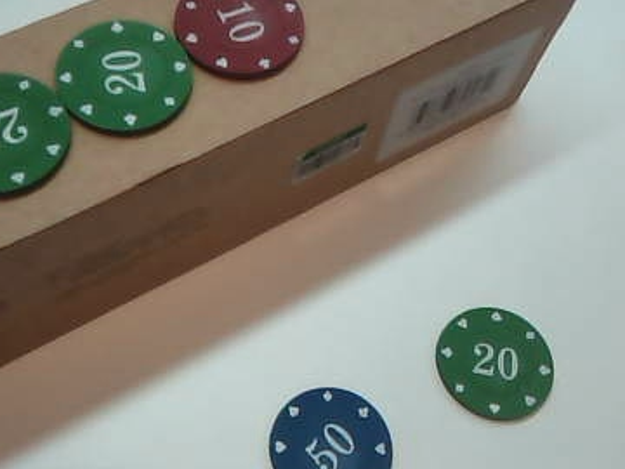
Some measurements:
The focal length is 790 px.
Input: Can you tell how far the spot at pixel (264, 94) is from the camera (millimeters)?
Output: 226 mm
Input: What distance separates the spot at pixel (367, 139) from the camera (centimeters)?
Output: 27.0 cm
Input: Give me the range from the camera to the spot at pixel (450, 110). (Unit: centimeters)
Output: 29.0 cm
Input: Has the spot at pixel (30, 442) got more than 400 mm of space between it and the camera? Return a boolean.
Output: False
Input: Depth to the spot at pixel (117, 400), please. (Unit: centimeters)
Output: 24.7 cm
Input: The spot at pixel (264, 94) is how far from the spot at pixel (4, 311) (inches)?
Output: 3.8 in
